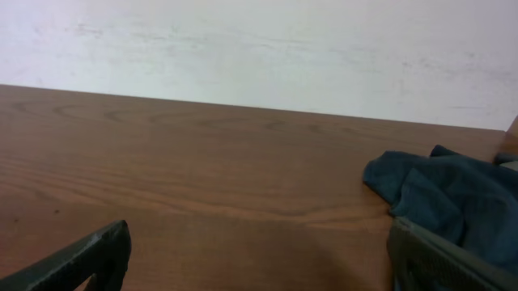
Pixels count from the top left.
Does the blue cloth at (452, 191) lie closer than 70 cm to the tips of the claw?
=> Yes
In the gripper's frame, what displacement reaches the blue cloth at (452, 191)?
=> Right: 22.4 cm, down: 10.2 cm, forward: 18.0 cm
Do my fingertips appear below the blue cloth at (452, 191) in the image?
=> Yes
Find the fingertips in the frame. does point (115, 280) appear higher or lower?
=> Lower
